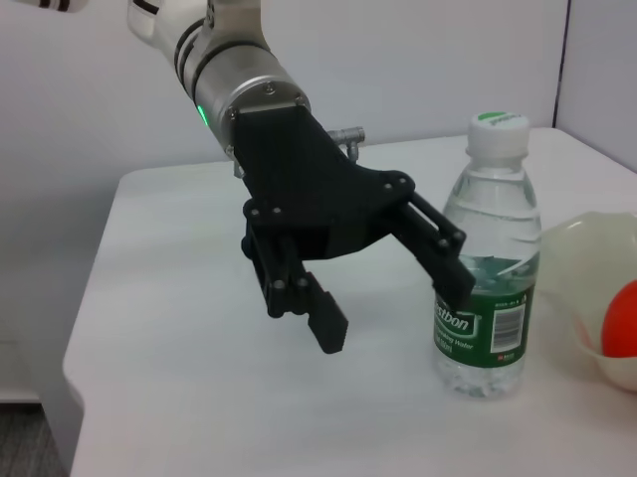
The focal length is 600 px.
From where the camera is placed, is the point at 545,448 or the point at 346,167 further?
the point at 545,448

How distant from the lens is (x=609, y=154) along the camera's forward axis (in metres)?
0.757

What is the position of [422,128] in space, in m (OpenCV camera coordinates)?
(0.136, -0.156, 0.846)

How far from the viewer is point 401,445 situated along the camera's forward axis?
1.183ft

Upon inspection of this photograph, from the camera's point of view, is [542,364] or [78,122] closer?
[542,364]

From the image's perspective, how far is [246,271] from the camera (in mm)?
551

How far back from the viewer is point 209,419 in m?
0.386

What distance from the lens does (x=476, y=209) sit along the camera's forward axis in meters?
0.345

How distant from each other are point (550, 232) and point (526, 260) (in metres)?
0.141

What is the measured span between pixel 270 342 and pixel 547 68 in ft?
1.963

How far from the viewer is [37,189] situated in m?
0.797

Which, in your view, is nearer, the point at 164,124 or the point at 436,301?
the point at 436,301

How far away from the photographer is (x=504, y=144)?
12.72 inches

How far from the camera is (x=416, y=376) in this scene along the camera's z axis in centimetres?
41.4

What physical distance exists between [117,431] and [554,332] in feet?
1.023

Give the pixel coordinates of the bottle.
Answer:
(488, 288)

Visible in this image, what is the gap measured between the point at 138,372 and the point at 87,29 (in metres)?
0.471

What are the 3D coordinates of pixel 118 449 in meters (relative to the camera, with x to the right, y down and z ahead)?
(-0.125, 0.127, 0.368)
